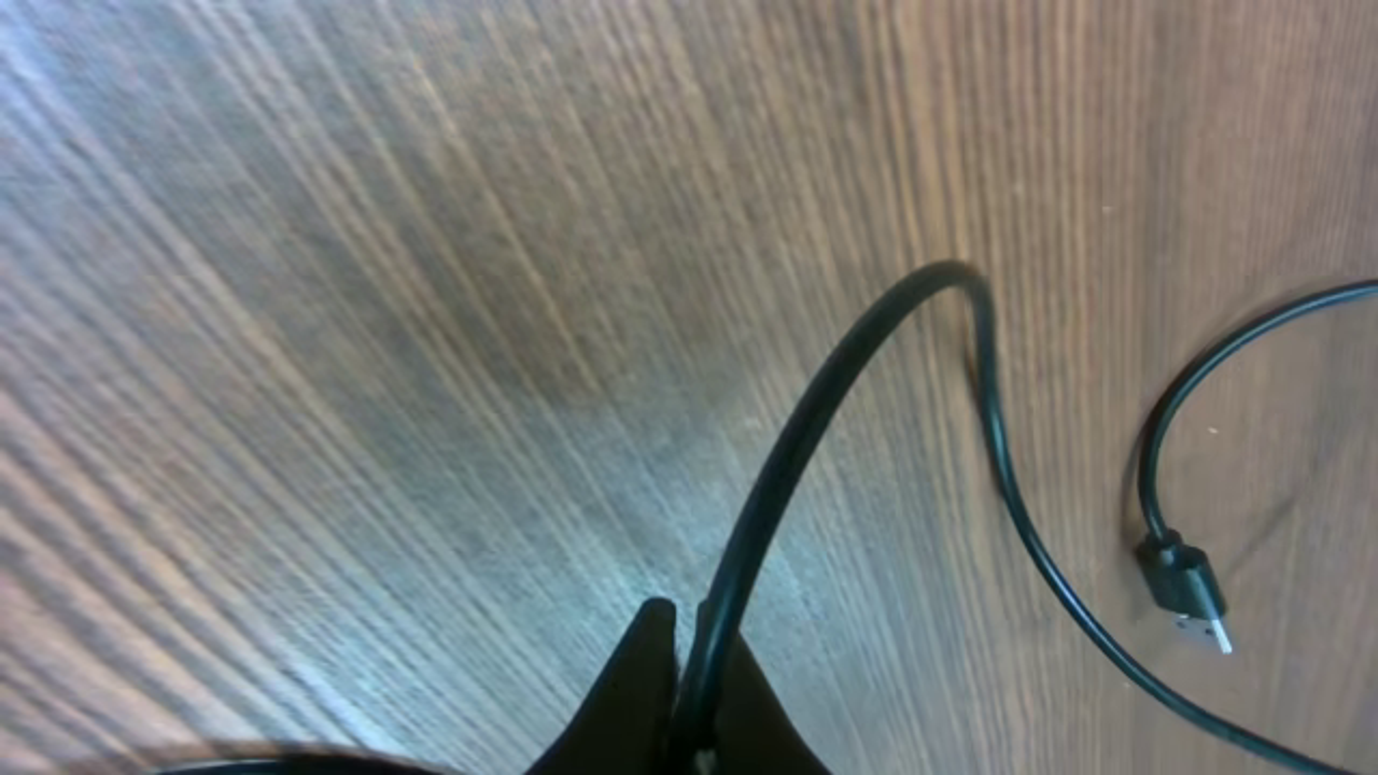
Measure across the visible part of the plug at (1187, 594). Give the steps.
True span: about 1.4 cm
Edge pixels: (1161, 606), (1216, 583)
Span in pixels = sqrt((1216 - 1161)^2 + (606 - 583)^2) = 60 px
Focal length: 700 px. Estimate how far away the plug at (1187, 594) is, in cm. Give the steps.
Distance = focal length * true span / span in pixels = 700 * 1.4 / 60 = 16.3 cm
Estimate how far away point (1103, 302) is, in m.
0.136
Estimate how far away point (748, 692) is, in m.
0.067
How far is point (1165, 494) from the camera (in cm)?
16.9
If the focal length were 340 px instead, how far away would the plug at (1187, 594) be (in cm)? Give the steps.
Distance = focal length * true span / span in pixels = 340 * 1.4 / 60 = 7.9 cm
